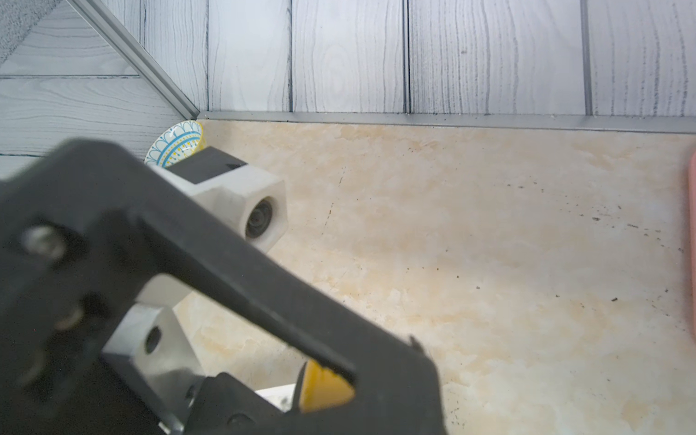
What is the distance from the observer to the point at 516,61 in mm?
374

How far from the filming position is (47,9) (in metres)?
0.510

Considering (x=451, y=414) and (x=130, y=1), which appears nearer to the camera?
(x=451, y=414)

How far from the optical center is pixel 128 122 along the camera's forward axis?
0.613 m

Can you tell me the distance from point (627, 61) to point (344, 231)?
35.4cm

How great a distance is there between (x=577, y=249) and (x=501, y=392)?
152mm

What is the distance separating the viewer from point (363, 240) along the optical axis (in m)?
0.392

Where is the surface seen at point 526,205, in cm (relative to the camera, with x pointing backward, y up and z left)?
(-34.1, 1.2, -20.0)

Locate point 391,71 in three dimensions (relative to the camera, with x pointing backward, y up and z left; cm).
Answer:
(-44.8, 18.9, -6.2)

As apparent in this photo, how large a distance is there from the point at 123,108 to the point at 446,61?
1.900 ft

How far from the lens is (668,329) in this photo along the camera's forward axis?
24.7cm

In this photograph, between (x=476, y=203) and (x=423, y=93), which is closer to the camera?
(x=476, y=203)

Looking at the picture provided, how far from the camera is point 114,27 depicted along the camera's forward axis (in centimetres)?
56.4

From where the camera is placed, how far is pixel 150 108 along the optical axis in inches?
25.29

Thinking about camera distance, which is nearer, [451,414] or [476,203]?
[451,414]

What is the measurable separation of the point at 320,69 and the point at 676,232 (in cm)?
46.5

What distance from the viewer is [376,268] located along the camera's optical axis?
36.8 centimetres

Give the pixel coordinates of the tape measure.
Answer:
[325,387]
